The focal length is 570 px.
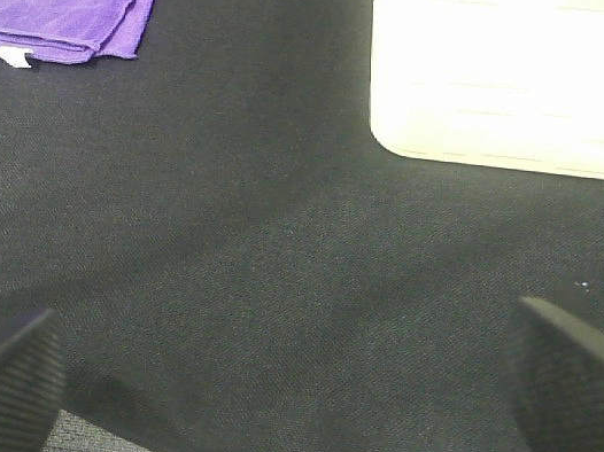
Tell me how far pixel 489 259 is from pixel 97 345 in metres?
0.253

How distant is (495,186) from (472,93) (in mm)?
83

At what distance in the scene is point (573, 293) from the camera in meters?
0.370

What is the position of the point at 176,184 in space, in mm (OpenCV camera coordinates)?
(-91, -30, 411)

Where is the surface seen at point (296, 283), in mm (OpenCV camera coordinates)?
(-3, 37, 371)

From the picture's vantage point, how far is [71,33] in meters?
0.489

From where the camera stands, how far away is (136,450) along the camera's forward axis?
320 millimetres

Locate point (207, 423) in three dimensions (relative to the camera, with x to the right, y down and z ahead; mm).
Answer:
(-53, 110, 326)

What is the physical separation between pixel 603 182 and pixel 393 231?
15.4 centimetres

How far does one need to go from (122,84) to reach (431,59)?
0.256m

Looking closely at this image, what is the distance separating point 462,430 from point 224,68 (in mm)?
322

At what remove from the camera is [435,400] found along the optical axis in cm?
33.5

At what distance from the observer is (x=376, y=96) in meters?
0.384

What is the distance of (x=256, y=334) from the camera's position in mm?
353

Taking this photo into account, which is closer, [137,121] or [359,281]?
[359,281]

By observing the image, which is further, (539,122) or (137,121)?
(137,121)

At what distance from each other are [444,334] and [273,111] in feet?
0.690

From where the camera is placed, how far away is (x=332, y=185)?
412mm

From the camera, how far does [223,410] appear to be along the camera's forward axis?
330 millimetres

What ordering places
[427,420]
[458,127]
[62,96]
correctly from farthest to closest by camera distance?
[62,96]
[458,127]
[427,420]

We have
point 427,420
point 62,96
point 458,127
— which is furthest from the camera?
point 62,96

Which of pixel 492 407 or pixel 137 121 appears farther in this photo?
pixel 137 121

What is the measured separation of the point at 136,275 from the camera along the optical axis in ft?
1.222
